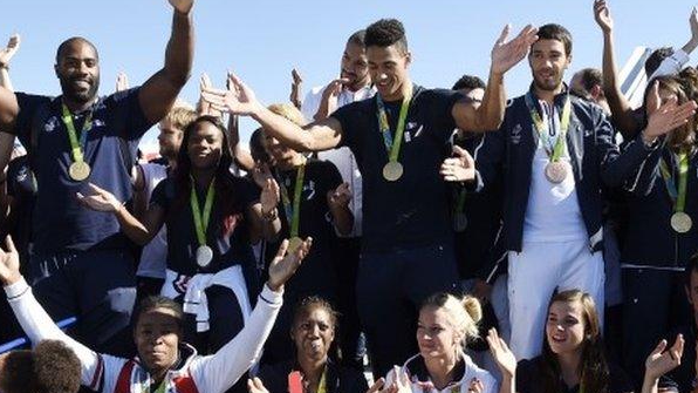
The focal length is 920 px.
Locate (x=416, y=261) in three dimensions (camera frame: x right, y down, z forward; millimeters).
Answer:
(377, 362, 5182)

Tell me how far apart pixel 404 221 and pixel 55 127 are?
2.13 meters

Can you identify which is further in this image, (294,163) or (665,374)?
(294,163)

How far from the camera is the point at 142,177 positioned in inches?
237

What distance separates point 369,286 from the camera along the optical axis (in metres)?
5.25

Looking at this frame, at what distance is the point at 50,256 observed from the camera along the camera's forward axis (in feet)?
17.5

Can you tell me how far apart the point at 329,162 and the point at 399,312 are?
1.16m

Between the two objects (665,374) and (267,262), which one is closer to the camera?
(665,374)

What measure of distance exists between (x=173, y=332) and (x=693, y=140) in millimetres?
3267

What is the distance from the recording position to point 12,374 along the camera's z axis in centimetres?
434

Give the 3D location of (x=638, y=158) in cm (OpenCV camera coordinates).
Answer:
(162, -21, 522)

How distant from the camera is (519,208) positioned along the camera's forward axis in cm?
533

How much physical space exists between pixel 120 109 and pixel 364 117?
146 cm

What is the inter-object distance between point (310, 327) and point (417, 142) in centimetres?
124

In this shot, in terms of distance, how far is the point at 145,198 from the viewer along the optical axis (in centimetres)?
606

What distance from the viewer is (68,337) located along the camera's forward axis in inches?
195

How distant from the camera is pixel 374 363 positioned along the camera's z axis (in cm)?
547

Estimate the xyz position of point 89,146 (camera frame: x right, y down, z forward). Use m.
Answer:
(-1.53, -0.30, 5.37)

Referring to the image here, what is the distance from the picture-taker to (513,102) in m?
5.60

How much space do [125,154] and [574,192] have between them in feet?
8.68
